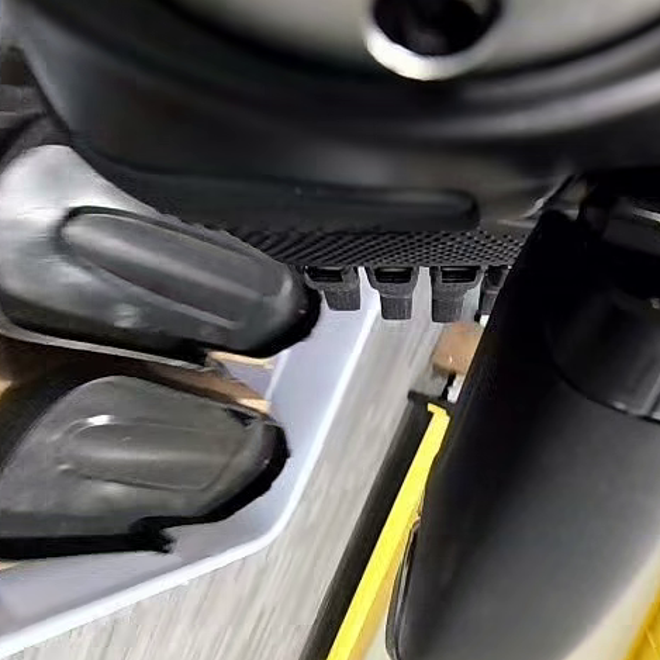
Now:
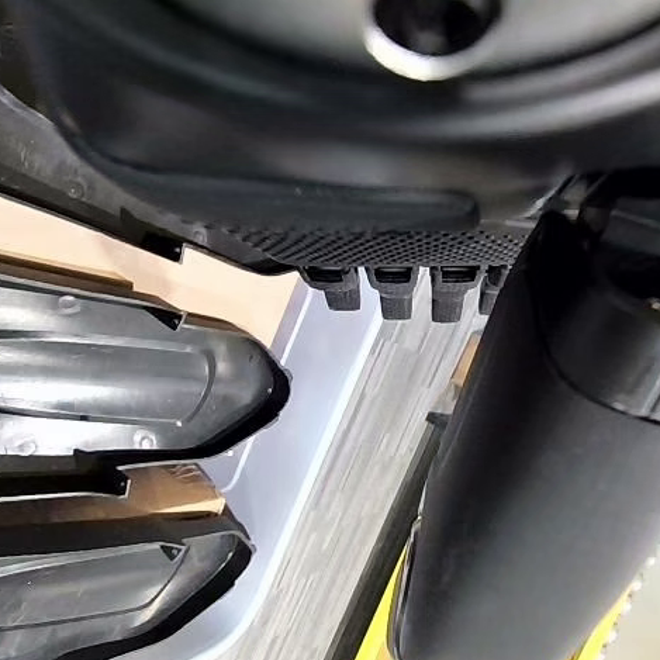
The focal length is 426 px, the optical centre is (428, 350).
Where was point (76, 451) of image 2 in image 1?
[161, 332]
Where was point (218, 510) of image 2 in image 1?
[261, 414]
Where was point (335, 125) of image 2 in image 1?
on the gripper
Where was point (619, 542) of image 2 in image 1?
on the gripper
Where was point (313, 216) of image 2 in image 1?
on the gripper
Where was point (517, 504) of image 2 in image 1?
on the gripper
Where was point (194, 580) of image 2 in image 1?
[240, 478]
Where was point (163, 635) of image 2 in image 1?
[215, 524]
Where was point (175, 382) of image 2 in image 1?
[235, 285]
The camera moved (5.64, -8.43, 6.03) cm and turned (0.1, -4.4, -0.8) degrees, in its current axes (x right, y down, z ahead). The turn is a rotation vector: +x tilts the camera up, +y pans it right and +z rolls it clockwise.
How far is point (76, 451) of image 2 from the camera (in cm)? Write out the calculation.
Match in image 1: (161, 332)
Lens distortion: small
Without the rotation = (161, 332) rotated by (-0.1, 4.4, 0.8) degrees = (205, 330)
Disparity in x = 205 - 76 = 129 px
Pixels from centre = 205 - 428 = -223 px
Depth = (focal length * move right - pixels from centre * move ahead) / disparity = (426 * 5.64 - (-223) * 6.03) / 129 = (2402.64 - (-1344.69)) / 129 = 3747.33 / 129 = 29.0 cm
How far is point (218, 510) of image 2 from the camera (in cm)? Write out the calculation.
Match in image 1: (261, 414)
Lens distortion: small
Without the rotation = (261, 414) rotated by (-0.1, 4.4, 0.8) degrees = (297, 411)
Disparity in y = 411 - 510 = -99 px
Pixels from centre = 411 - 350 = 61 px
Depth = (focal length * move down - pixels from centre * move ahead) / disparity = (426 * (-8.43) - 61 * 6.03) / (-99) = (-3591.18 - 367.83) / (-99) = -3959.01 / (-99) = 40.0 cm
